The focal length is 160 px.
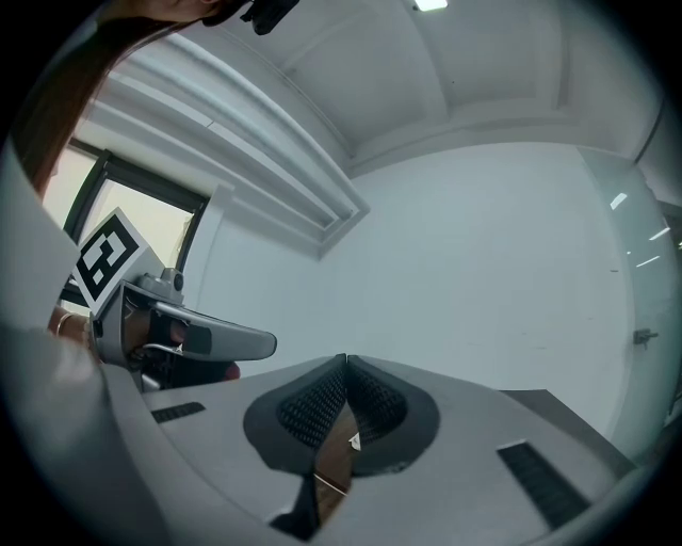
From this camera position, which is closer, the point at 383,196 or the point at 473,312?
the point at 473,312

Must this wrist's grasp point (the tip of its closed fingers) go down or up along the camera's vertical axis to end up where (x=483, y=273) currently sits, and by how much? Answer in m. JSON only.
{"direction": "up", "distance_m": 0.064}

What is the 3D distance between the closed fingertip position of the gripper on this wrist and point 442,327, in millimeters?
1029

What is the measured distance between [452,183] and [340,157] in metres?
1.575

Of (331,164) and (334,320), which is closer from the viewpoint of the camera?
(331,164)

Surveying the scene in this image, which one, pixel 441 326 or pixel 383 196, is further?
pixel 383 196

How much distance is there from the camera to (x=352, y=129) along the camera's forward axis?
1876mm

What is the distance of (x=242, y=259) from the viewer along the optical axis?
3.460 feet

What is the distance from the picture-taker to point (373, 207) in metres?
1.450

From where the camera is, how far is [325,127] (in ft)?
5.783

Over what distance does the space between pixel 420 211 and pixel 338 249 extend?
806mm

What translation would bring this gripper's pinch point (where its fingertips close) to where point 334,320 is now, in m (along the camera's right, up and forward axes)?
(-0.076, -0.337, 1.255)

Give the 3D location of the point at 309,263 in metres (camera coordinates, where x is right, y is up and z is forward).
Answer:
(-0.337, 0.112, 1.570)

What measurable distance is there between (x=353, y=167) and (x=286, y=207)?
4.018ft

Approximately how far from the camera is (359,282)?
51.87 inches

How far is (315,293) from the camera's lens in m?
1.568

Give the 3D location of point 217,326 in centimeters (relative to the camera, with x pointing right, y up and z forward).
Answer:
(-9.4, -3.8, 9.9)

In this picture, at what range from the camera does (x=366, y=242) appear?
4.552 ft

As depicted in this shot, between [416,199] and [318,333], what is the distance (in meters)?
1.447

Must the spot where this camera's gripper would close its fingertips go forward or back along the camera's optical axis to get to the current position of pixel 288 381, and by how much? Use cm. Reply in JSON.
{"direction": "back", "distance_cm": 4.2}

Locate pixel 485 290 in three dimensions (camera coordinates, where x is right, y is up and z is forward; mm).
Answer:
(852, -92, 787)

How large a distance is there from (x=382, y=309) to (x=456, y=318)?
50.3cm

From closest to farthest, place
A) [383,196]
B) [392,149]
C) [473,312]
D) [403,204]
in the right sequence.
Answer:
[473,312]
[403,204]
[383,196]
[392,149]

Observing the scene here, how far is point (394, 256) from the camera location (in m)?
1.200

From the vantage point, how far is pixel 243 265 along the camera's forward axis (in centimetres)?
106.1

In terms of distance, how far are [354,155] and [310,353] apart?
262.6 cm

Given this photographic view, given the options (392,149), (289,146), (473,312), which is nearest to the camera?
(473,312)
